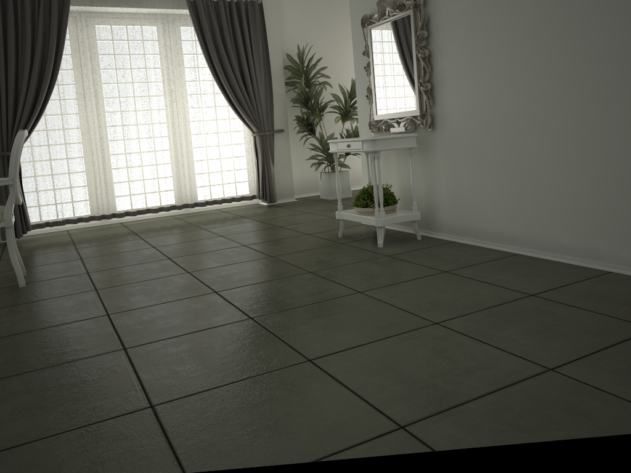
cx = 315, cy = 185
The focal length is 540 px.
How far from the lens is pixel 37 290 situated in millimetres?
3530

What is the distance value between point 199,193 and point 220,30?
200 centimetres

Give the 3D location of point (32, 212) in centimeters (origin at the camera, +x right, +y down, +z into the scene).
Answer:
(-304, 29, 586)

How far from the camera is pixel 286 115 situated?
286 inches

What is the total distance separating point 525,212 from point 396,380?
192cm

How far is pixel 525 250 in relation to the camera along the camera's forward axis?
3417mm

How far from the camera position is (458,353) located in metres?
2.01

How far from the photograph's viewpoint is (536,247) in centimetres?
334

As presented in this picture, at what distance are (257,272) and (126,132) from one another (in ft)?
11.4

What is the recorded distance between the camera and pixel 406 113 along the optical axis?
4222mm

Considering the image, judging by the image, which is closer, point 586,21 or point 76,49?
point 586,21

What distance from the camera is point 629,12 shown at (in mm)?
2672

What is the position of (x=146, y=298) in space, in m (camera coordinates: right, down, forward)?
(-0.97, 0.65, 3.12)

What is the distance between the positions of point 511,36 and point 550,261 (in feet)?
4.52

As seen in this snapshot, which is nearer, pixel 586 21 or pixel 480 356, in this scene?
pixel 480 356

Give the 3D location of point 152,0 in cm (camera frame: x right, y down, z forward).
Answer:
(-190, -216, 636)

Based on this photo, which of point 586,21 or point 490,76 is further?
point 490,76

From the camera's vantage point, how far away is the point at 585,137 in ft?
9.72

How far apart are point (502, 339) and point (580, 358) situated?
30 cm

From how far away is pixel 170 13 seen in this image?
21.2 feet

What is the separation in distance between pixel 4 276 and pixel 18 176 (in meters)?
0.76

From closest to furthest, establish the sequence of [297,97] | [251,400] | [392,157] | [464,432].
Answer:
[464,432] < [251,400] < [392,157] < [297,97]

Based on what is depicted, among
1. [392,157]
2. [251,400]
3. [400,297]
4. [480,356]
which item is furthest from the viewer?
[392,157]
